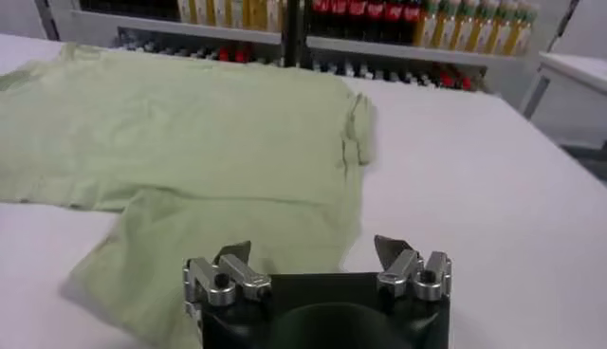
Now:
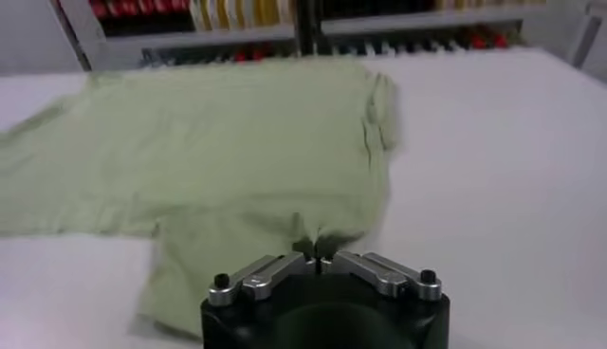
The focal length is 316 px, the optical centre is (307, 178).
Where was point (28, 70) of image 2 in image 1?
out of view
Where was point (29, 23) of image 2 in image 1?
out of view
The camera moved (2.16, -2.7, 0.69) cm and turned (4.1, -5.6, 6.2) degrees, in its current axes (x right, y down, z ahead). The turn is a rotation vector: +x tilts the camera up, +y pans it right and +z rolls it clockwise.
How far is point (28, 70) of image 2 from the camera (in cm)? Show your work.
Same point in image 1: out of view, so can't triangulate
Estimated depth ~ 223.9 cm
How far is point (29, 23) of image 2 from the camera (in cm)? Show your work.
Same point in image 1: out of view, so can't triangulate
Estimated depth ~ 204.3 cm
